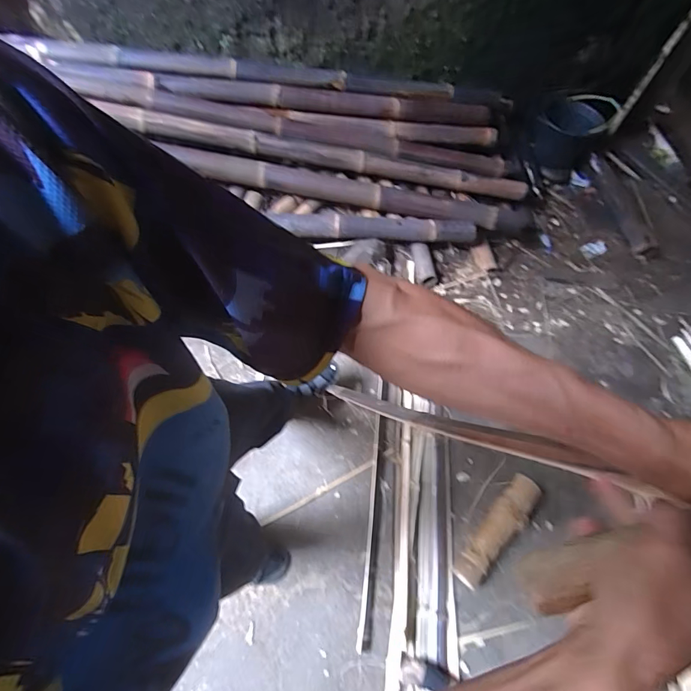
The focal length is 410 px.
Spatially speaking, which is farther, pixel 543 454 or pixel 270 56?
pixel 270 56

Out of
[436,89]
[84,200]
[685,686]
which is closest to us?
[84,200]

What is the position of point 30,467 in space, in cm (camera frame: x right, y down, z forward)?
(-12.6, 4.9, 16.2)

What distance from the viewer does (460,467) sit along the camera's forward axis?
122.8cm

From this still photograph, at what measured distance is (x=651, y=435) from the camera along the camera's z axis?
0.699ft

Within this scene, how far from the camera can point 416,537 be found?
3.756ft

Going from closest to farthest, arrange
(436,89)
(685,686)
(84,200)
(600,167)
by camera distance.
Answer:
(84,200), (685,686), (436,89), (600,167)

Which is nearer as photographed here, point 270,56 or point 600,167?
point 270,56

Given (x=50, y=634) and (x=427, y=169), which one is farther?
(x=427, y=169)

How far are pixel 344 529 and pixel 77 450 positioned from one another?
1.068 metres

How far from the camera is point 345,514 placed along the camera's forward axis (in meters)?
1.152

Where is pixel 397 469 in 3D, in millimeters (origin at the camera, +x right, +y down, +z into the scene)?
(154, 370, 1206)

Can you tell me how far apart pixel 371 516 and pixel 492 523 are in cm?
34.0

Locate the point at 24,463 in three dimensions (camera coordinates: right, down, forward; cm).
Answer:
(-12.6, 4.6, 16.0)

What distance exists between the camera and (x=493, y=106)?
1686mm

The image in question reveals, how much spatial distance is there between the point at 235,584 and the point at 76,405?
65.4 centimetres

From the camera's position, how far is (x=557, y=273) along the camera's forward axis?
161.5 cm

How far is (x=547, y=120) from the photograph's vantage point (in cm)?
177.9

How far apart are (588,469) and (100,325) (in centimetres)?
36.1

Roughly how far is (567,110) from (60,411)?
2187mm

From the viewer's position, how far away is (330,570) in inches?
43.44

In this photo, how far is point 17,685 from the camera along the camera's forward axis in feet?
0.564

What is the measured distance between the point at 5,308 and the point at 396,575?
3.870 feet
